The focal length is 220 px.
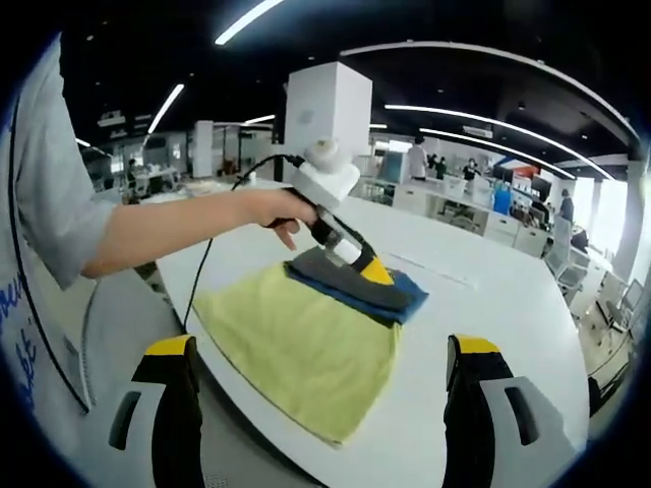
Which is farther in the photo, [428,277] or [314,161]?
[428,277]

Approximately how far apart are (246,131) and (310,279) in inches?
252.38

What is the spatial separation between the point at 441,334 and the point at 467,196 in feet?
7.76

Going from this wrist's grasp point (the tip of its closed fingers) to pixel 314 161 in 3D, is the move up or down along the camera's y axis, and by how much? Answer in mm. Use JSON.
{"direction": "up", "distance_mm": 149}

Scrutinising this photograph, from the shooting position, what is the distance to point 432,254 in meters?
0.66

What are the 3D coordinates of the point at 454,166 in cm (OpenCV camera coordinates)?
(375.1, -224.4, 497.6)

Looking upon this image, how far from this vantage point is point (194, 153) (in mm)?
5033

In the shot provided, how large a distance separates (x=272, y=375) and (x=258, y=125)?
6670 millimetres

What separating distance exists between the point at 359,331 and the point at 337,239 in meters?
0.21

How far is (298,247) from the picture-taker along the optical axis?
652mm

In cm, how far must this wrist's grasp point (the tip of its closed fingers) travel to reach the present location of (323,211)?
15.0

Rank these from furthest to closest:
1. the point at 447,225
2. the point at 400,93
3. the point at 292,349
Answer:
the point at 400,93 > the point at 447,225 > the point at 292,349

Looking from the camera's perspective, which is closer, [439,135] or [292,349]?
[292,349]

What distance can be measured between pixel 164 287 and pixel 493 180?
20.290 feet

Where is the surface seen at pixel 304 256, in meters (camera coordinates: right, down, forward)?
(-0.044, 0.030, 0.564)

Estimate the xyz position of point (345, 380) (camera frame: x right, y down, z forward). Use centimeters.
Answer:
(3.3, 19.1, 26.0)

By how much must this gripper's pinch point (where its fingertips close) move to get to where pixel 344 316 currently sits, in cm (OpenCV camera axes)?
(3.1, 7.9, 26.2)

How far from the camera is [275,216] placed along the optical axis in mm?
249

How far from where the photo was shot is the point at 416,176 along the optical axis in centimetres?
313.7

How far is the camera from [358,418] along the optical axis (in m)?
0.20

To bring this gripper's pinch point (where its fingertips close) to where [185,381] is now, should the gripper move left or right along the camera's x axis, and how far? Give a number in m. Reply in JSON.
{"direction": "left", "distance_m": 0.065}

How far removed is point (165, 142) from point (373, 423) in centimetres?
705.4

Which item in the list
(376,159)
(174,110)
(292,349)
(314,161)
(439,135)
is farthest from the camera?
(439,135)

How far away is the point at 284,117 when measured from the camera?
3.21m

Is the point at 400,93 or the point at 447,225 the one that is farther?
the point at 400,93

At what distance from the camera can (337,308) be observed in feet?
1.35

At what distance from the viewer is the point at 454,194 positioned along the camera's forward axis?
204.6cm
